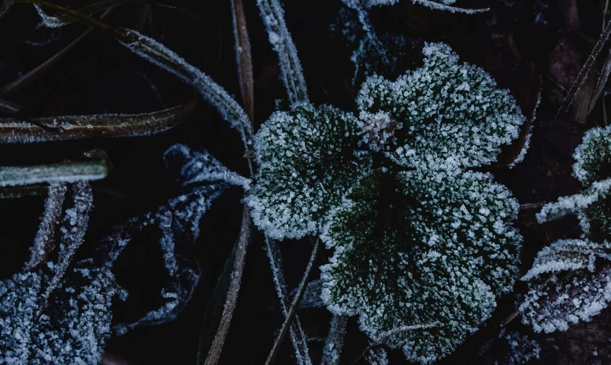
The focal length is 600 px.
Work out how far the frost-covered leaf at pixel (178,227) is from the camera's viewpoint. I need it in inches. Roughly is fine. about 3 inches
